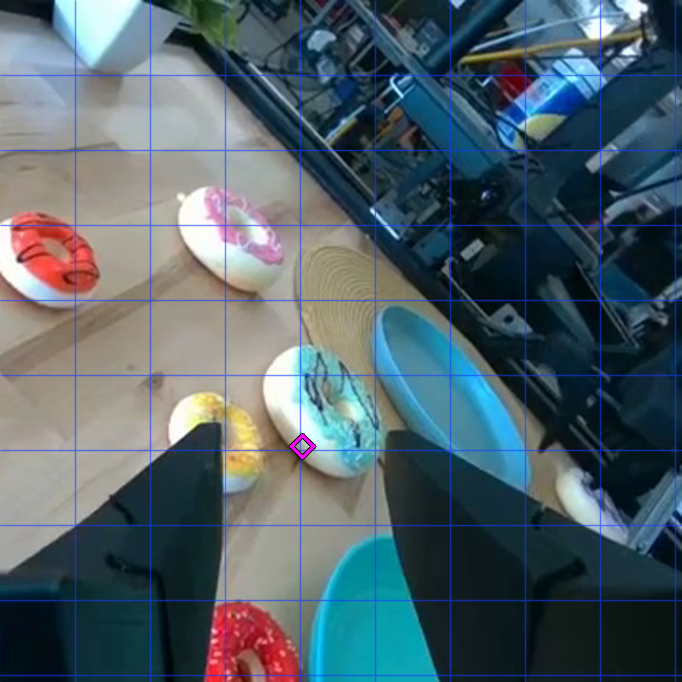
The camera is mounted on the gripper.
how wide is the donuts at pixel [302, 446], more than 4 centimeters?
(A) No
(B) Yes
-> (B) Yes
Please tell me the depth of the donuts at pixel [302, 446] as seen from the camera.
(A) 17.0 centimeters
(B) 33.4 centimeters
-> (B) 33.4 centimeters
